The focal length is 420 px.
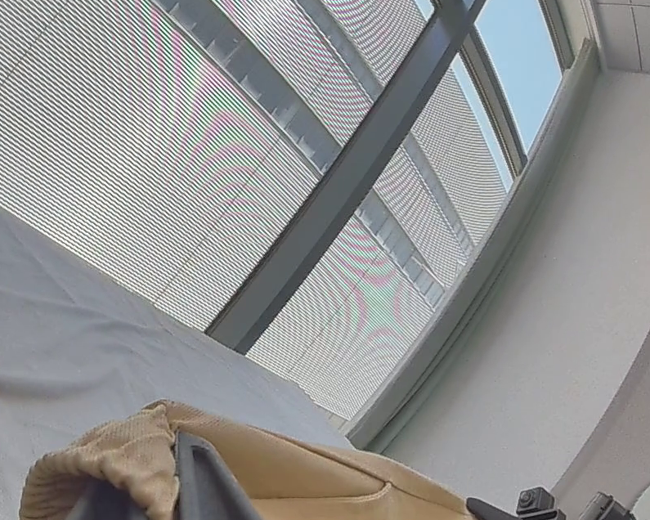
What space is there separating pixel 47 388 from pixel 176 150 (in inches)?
34.80

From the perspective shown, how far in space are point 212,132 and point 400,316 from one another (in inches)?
48.60

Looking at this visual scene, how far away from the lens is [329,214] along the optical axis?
151.9 centimetres

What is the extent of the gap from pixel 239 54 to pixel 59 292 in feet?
2.872

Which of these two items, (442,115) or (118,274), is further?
(442,115)

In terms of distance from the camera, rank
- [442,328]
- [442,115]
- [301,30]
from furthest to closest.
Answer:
[442,328]
[442,115]
[301,30]

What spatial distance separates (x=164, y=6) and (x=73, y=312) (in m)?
0.831

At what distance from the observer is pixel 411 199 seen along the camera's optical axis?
1.803m

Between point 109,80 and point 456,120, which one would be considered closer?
point 109,80

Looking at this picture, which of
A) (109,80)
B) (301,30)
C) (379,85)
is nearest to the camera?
(109,80)

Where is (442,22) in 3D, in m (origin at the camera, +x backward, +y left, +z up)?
(-1.682, -0.548, 0.948)

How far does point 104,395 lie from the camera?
472 mm

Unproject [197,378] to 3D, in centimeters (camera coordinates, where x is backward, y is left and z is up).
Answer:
(-84.4, 25.0, -24.9)

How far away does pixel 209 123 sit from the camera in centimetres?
116.4

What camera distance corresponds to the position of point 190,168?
1.177 m

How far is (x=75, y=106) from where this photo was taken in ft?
2.854

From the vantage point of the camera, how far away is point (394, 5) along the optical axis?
5.037 ft

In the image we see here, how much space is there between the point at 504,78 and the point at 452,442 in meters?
1.725

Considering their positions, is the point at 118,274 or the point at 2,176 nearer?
the point at 2,176

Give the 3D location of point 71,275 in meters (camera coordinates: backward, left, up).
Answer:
(-0.765, 0.511, -0.042)

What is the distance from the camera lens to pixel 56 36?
0.769 metres

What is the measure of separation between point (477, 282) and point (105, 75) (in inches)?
74.36

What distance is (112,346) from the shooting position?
0.627 metres
